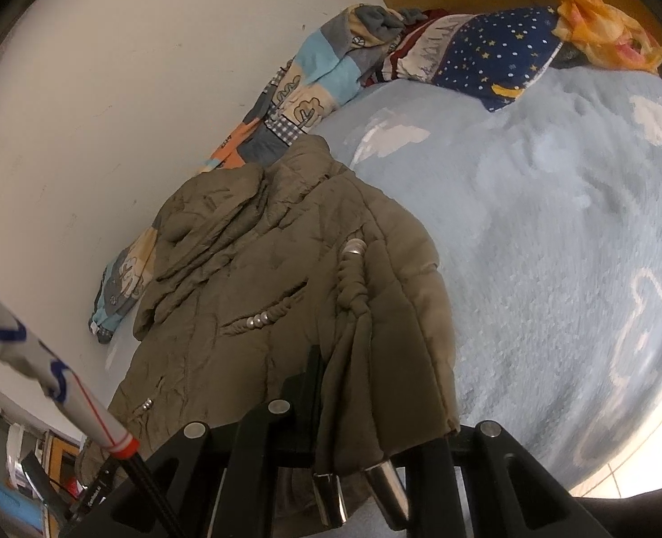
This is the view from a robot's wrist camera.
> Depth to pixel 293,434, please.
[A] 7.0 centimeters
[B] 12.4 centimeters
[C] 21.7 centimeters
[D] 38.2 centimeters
[A]
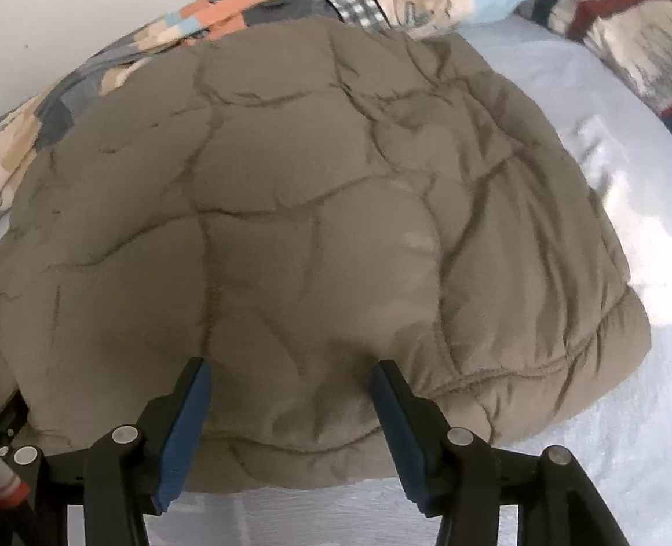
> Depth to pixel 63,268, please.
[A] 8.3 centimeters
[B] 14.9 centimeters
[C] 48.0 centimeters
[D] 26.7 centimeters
[B]
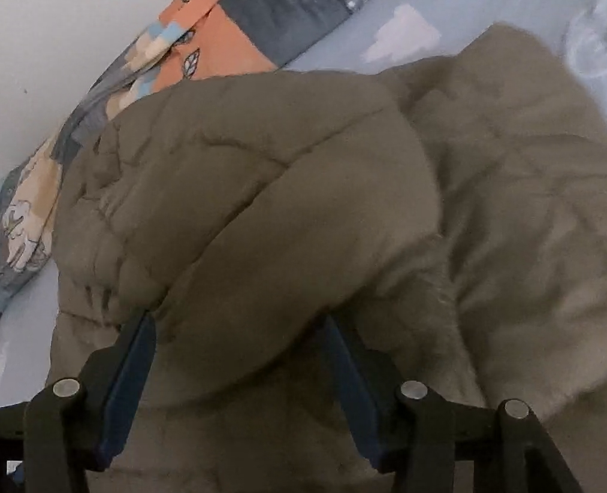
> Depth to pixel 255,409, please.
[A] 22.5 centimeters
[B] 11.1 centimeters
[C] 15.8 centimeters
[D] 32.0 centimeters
[C]
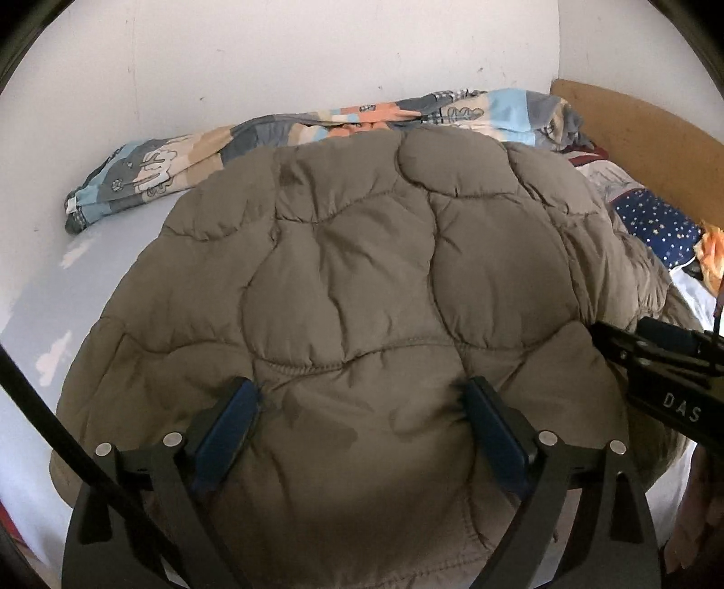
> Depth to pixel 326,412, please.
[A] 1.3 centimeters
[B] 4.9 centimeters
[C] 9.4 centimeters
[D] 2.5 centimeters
[C]
